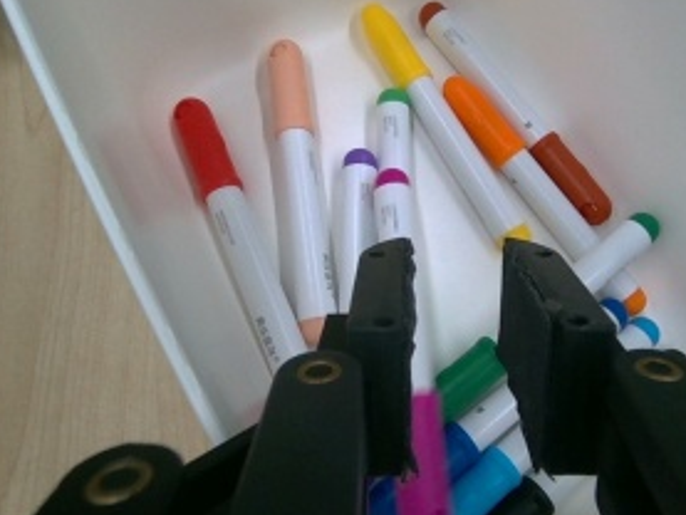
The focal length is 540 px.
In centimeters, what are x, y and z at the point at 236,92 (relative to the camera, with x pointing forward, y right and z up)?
(24.6, -4.7, 7.4)

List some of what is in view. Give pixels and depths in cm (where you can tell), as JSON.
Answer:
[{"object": "magenta-capped marker", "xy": [427, 461]}, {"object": "green-capped marker", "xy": [469, 377], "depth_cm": 20.6}]

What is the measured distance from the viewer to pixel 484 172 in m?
0.24

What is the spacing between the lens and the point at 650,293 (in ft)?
0.75

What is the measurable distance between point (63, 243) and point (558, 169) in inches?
8.32

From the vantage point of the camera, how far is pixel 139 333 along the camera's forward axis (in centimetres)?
22.2

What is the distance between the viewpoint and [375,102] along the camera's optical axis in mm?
252

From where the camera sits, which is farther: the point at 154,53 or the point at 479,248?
the point at 479,248

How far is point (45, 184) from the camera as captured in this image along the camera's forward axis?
0.776 feet

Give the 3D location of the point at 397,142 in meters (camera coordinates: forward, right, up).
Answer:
(0.238, 0.025, 0.051)

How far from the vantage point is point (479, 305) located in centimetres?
23.1

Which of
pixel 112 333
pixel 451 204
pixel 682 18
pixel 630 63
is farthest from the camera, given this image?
pixel 451 204

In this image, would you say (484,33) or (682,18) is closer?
(682,18)

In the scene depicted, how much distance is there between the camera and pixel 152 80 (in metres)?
0.22

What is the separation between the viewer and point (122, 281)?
228 millimetres

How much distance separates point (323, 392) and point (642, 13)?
19.2cm

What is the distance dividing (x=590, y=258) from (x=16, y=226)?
0.772 feet

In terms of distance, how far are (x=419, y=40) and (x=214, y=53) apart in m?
0.10
